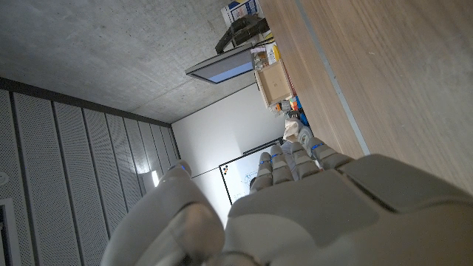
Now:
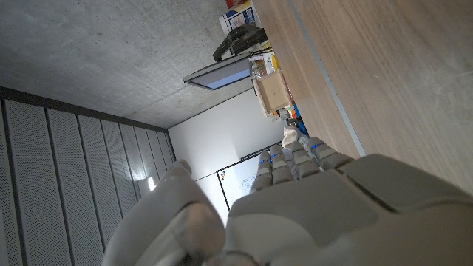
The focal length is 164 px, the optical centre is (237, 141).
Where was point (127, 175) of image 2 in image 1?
[131, 169]
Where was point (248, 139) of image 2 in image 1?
[251, 134]
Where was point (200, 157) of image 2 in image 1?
[203, 152]
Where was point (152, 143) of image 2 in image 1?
[156, 138]
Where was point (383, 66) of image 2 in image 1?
[377, 41]
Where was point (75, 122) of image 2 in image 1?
[80, 116]
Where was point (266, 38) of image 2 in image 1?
[267, 27]
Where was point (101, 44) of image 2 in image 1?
[105, 37]
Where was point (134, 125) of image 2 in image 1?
[138, 119]
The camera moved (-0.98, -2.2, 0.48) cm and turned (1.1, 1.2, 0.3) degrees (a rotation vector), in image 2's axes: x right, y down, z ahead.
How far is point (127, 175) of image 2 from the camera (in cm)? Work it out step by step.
Same point in image 1: (131, 169)
Lens distortion: small
With the camera's turn undone = (131, 169) rotated by (-1.1, -1.2, -0.3) degrees = (126, 173)
Shift in y = 173 - 175 = -2 px, too small to triangulate
Estimated depth ≈ 167.7 cm
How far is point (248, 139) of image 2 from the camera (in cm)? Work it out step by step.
Same point in image 1: (251, 134)
Lens distortion: small
With the camera's turn undone = (251, 134) rotated by (-1.1, -1.2, -0.3) degrees = (248, 137)
Shift in y = 137 - 139 = -2 px, too small to triangulate
Estimated depth ≈ 243.3 cm
